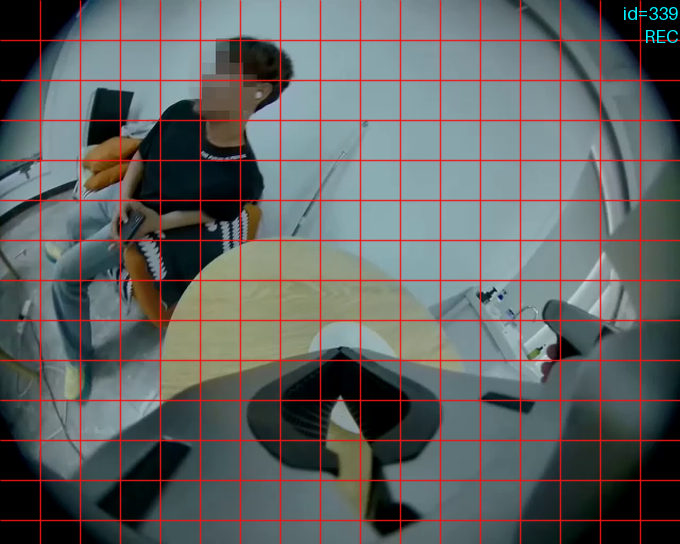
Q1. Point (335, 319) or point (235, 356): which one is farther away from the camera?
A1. point (335, 319)

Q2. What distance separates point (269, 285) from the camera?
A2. 0.228 m

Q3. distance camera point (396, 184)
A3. 0.635 m

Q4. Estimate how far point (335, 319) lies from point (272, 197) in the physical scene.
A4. 0.760 m

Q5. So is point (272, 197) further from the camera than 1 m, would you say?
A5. no

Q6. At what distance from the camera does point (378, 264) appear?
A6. 0.834 m

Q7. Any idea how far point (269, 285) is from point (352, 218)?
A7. 0.607 m

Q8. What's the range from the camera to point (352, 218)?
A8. 0.743 m

